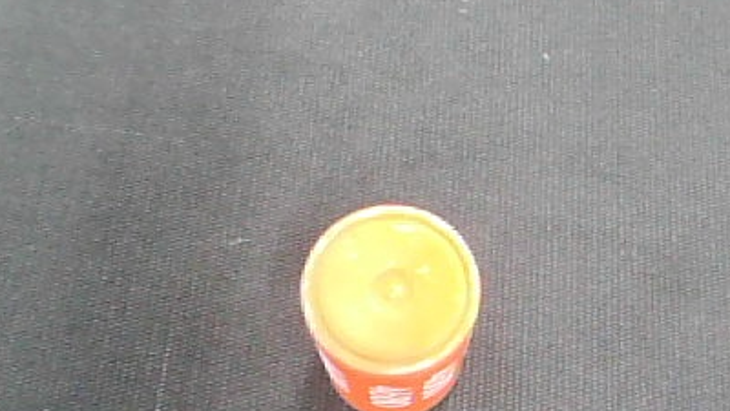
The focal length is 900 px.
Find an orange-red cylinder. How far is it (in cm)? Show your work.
Location: (391, 309)
Edges: (316, 345), (478, 272)
Apparent size = √((478 - 316)² + (345 - 272)²) = 178 px
True size ≈ 4.4 cm
Depth = focal length · true size / apparent size = 900 · 4.4 / 178 = 22.2 cm
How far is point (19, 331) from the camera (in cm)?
29.7
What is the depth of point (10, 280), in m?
0.302
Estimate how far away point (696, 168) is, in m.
0.327
